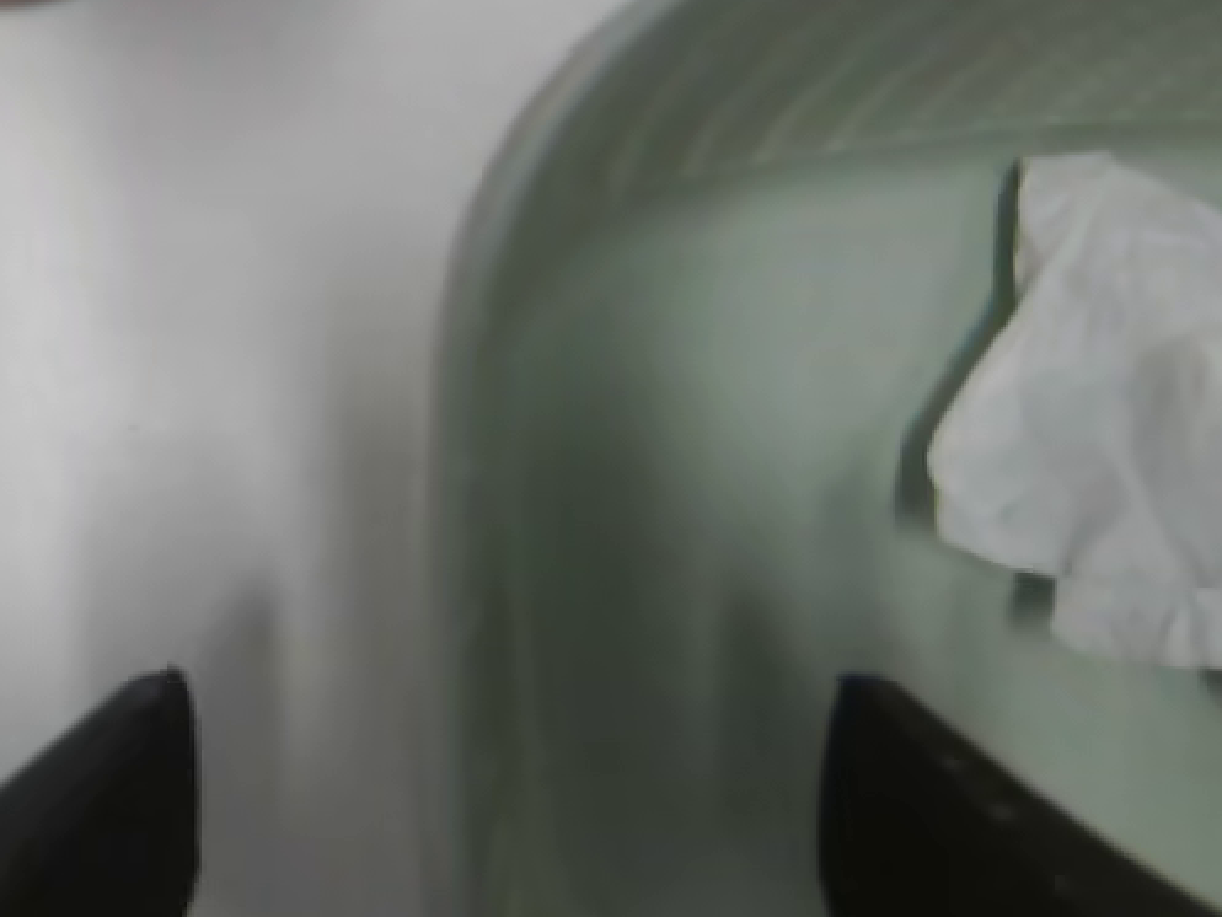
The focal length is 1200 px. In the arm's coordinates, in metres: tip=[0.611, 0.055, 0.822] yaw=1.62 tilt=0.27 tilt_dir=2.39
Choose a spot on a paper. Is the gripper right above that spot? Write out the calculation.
Paper: pixel (1147, 460)
Where the gripper would land: (441, 629)
Gap right in the picture ≈ 0.081 m
Gap up in the picture ≈ 0.027 m
Picture right, in the arm's axes = (cos(yaw), sin(yaw)) = (cos(1.62), sin(1.62)) = (-0.049, 0.999)
Picture up, in the arm's axes = (-sin(yaw), cos(yaw)) = (-0.999, -0.049)
Move = gap right * picture right + gap up * picture up = 0.081 * (-0.049, 0.999) + 0.027 * (-0.999, -0.049) = (-0.031, 0.080) m
Target = tip + move = (0.611, 0.055) + (-0.031, 0.080) = (0.580, 0.135) m
Length of the move = sqrt((-0.031)^2 + 0.080^2) = 0.086 m
Lined up (within 0.02 m)? 0.086 >= 0.02, so no
